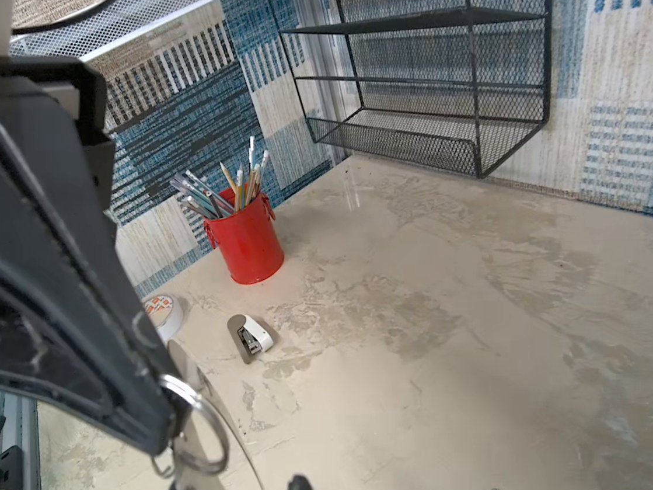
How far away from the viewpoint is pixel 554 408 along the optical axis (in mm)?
365

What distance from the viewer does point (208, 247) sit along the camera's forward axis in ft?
2.535

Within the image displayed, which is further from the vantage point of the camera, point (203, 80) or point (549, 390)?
point (203, 80)

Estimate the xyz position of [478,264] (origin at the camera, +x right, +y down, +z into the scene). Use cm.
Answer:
(17.1, 2.5, 51.6)

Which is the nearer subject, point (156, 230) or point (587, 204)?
point (587, 204)

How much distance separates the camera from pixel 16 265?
67mm

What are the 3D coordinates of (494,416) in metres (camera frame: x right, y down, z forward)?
(0.138, 0.139, 0.367)

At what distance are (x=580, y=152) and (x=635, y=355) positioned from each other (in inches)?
10.41

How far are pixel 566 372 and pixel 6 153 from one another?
43.3 cm

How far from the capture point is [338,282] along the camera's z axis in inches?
21.62

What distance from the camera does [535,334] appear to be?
1.390ft

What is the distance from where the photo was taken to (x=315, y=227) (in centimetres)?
67.2

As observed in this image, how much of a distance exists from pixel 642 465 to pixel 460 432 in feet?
0.370

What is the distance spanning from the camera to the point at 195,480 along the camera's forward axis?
7.4 centimetres

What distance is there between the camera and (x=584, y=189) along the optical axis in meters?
0.581

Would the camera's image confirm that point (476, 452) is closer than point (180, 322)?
Yes

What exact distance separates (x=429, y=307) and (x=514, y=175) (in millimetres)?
266

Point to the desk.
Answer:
(536, 353)
